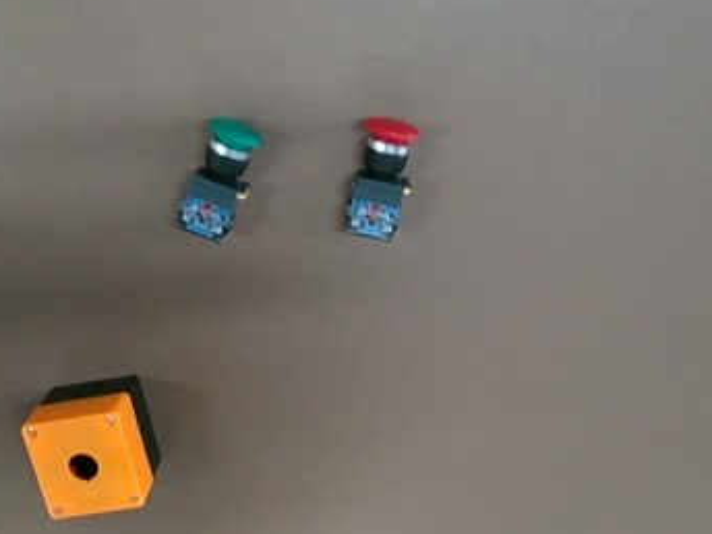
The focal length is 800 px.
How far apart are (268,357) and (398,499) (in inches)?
6.40

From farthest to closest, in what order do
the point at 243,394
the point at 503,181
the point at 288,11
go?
1. the point at 243,394
2. the point at 503,181
3. the point at 288,11

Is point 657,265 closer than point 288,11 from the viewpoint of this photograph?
No

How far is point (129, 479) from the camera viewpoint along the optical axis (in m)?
0.568

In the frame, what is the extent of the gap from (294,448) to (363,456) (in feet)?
0.180

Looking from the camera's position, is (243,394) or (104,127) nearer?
(104,127)

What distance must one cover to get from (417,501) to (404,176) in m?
0.267

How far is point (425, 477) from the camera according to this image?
0.642m

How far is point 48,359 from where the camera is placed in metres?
0.605

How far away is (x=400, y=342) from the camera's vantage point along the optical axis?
0.607 metres

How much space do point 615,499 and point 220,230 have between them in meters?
0.385

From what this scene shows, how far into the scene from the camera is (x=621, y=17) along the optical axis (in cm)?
54.1

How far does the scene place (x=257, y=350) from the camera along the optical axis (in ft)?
1.992

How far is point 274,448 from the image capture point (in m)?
0.632

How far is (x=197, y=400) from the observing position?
61.9 cm

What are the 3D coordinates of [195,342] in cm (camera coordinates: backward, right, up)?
(-60.4, -12.2, -5.8)

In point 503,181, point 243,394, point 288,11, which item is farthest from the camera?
point 243,394

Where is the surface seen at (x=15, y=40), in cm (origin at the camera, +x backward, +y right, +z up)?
(-53.6, -23.1, 15.4)

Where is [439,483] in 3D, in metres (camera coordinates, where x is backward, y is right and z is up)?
(-0.644, 0.067, -0.175)

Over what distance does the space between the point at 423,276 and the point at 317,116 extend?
13.9 cm

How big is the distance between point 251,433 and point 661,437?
0.323 m

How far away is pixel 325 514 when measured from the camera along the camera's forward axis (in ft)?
2.137

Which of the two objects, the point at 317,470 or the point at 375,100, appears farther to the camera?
the point at 317,470
